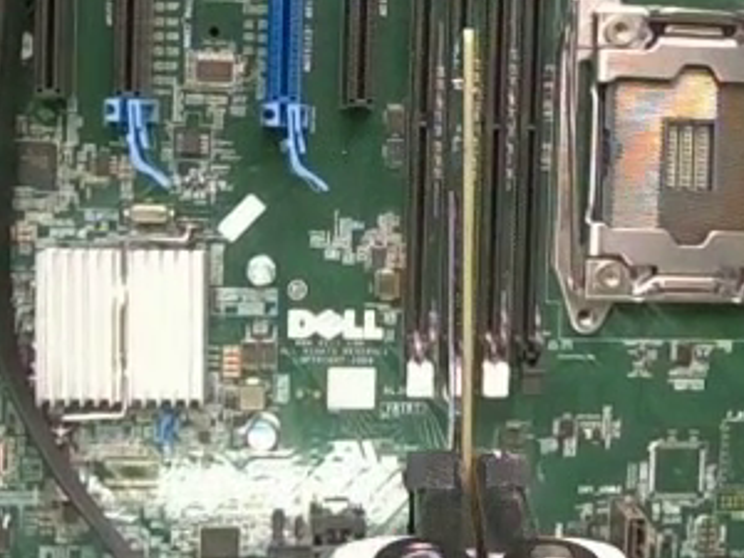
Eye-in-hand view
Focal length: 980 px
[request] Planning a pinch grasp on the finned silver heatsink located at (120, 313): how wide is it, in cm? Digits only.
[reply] 4.4
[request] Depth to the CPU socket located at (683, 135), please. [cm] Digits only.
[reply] 28.1
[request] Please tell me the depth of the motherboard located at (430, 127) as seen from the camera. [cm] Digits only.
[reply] 27.4
